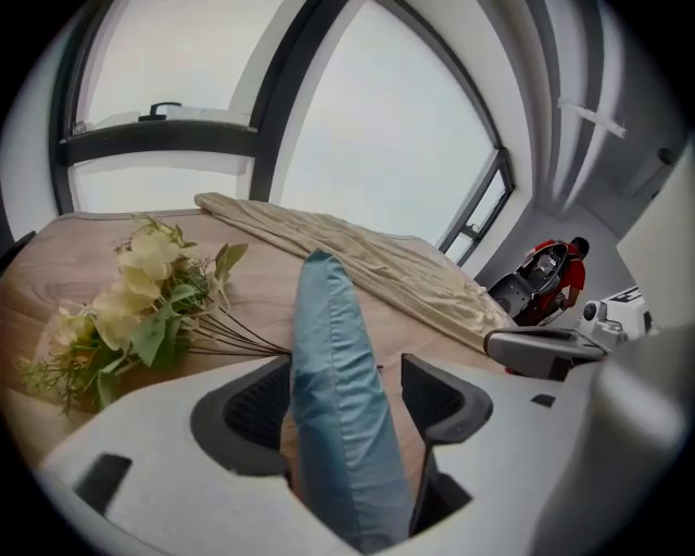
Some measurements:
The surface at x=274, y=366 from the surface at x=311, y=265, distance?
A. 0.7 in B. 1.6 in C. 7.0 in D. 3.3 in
D
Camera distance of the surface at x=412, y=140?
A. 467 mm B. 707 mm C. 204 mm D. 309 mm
B
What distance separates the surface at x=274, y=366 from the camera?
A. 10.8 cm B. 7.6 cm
B
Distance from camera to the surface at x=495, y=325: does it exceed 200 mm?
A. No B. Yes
B
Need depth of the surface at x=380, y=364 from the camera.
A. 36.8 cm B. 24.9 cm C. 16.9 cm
C
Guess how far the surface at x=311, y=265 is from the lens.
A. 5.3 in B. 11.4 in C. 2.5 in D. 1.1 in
A
